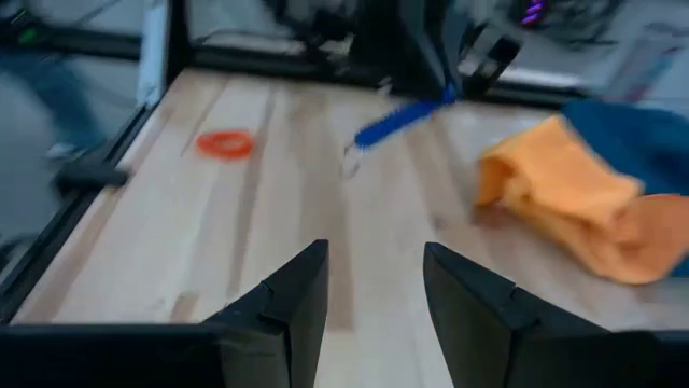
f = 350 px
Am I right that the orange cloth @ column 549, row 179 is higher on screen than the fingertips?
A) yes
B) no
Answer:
A
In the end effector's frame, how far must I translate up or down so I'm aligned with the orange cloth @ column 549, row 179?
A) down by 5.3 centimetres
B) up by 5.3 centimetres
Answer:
A
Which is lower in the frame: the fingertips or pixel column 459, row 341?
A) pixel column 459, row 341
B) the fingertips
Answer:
A
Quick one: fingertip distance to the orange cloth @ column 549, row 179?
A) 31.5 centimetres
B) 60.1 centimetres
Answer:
A
